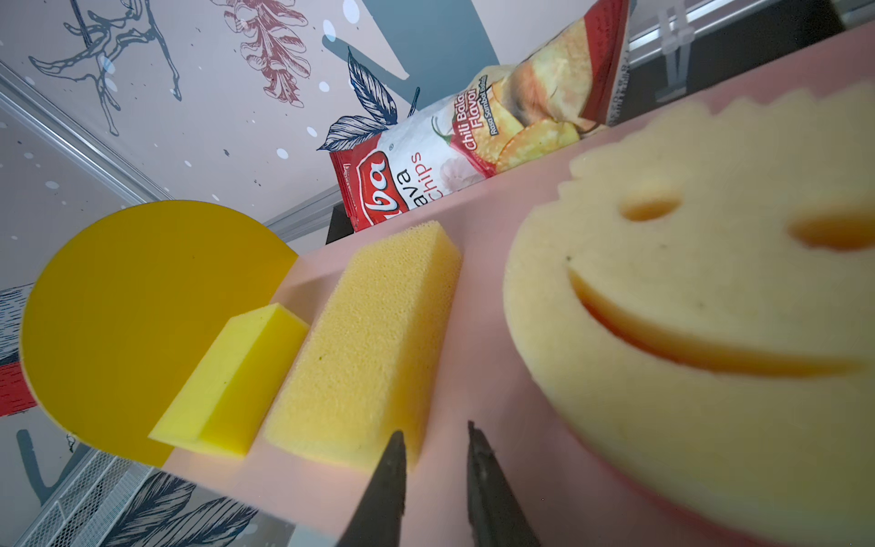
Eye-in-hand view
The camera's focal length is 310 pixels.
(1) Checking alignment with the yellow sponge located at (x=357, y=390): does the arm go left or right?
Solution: The yellow sponge located at (x=357, y=390)? left.
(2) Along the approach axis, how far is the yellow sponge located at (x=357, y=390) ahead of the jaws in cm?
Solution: Close to 3 cm.
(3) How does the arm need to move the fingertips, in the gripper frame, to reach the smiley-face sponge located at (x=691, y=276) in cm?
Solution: 6 cm right, 6 cm up and 0 cm back to reach the smiley-face sponge located at (x=691, y=276).
